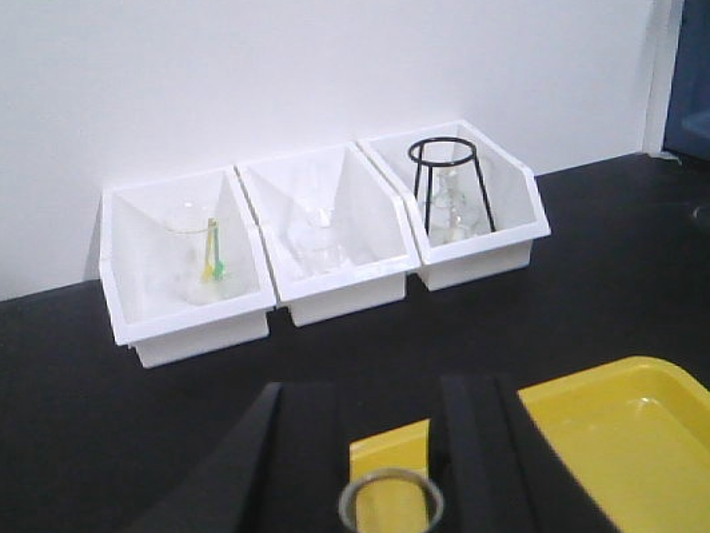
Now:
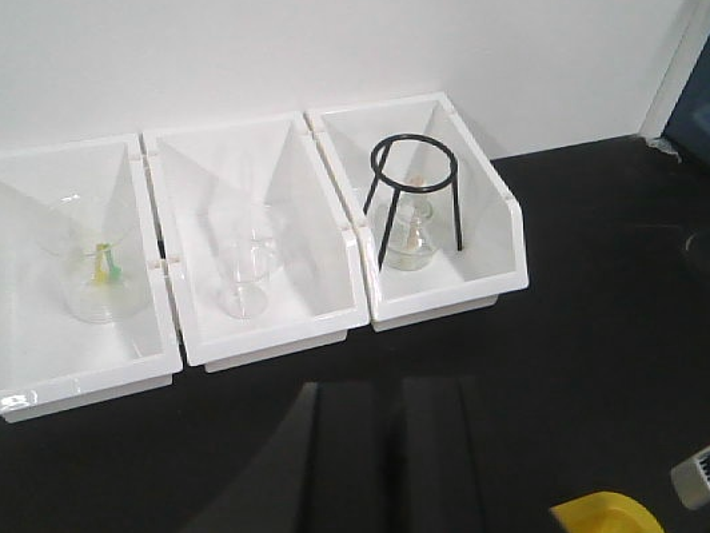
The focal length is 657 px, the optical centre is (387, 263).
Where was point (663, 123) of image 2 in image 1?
[661, 139]
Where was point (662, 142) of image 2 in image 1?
[663, 153]
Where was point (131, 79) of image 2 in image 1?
[227, 121]
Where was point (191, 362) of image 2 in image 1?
[283, 299]
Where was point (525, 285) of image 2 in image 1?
[547, 233]
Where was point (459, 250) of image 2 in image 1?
[494, 233]
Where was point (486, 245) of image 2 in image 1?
[513, 213]
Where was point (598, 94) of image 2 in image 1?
[595, 116]
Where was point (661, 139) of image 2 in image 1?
[662, 152]
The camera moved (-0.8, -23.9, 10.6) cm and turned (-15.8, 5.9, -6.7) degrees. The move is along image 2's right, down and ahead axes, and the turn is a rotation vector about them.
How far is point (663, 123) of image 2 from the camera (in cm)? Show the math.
Same point in image 1: (661, 139)
Lens distortion: small
With the camera's turn undone = (661, 139) rotated by (15.8, -5.9, 6.7) degrees = (628, -23)
Disparity in y = -23 − 123 = -146 px
Pixels from centre = -23 − 263 = -286 px
Depth = (focal length × move down − pixels from centre × move ahead) ÷ disparity = (657 × (-23.9) − (-286) × 10.6) ÷ (-146) = (-15702.3 − (-3031.6)) ÷ (-146) = -12670.7 ÷ (-146) = 86.8 cm
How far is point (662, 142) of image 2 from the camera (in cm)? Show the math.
Same point in image 1: (663, 153)
Lens distortion: small
With the camera's turn undone = (663, 153) rotated by (15.8, -5.9, 6.7) degrees = (627, -7)
Disparity in y = -7 − 142 = -149 px
Pixels from centre = -7 − 263 = -270 px
Depth = (focal length × move down − pixels from centre × move ahead) ÷ disparity = (657 × (-23.9) − (-270) × 10.6) ÷ (-149) = (-15702.3 − (-2862)) ÷ (-149) = -12840.3 ÷ (-149) = 86.2 cm
